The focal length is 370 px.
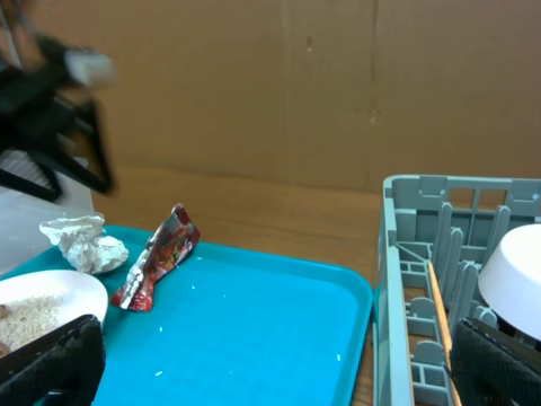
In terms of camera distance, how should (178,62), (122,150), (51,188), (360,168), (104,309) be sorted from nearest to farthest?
(51,188) → (104,309) → (360,168) → (178,62) → (122,150)

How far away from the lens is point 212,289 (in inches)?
16.07

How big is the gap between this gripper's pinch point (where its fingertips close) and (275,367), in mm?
239

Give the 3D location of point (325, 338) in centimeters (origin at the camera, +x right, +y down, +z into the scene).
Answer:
(5.0, 12.4, 33.4)

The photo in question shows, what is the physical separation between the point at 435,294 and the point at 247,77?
47.1cm

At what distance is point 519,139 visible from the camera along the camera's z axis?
0.509m

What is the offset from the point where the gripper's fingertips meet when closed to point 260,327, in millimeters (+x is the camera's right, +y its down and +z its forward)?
(-10, 85, 257)

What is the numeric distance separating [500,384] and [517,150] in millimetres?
549

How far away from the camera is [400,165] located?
1.942 ft

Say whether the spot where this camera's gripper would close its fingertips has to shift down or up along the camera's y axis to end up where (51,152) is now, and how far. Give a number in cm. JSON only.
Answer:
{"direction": "up", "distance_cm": 7.0}

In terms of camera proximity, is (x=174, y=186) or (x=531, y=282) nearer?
(x=531, y=282)

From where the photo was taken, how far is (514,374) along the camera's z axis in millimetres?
70

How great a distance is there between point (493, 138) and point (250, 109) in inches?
15.42

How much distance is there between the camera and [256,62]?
0.618 meters

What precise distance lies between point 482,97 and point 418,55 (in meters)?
0.107

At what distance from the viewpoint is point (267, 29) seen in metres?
0.587

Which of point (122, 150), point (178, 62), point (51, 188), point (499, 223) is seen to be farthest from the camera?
point (122, 150)

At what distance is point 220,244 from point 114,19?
20.35 inches

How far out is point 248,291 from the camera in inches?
15.85

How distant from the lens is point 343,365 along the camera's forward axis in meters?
0.305

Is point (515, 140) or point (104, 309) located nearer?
point (104, 309)

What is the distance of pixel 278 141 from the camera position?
0.663 m

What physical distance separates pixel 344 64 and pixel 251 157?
241 mm

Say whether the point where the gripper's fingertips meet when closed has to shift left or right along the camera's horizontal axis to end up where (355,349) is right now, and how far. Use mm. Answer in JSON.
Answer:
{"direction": "right", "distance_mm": 72}

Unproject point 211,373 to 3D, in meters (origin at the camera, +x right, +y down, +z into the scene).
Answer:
(-0.049, 0.143, 0.306)

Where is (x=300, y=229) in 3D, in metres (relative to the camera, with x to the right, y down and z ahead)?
(0.044, 0.038, 0.527)

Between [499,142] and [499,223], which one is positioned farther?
[499,142]
